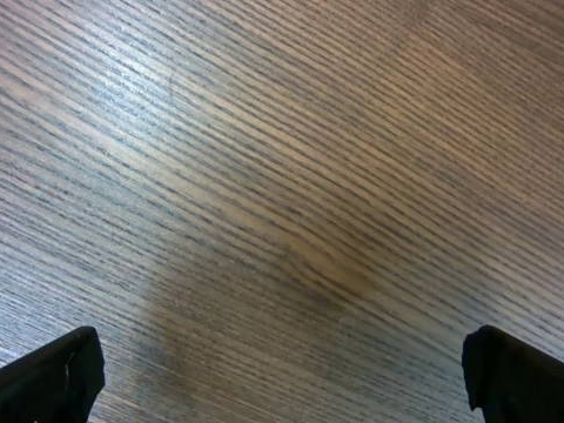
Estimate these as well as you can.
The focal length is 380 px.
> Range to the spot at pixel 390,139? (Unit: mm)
123 mm
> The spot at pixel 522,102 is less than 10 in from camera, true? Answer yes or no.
Yes
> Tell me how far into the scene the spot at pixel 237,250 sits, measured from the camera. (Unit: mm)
121 mm
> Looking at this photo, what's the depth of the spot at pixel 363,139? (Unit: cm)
12.3 cm
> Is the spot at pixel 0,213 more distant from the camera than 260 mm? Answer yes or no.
No
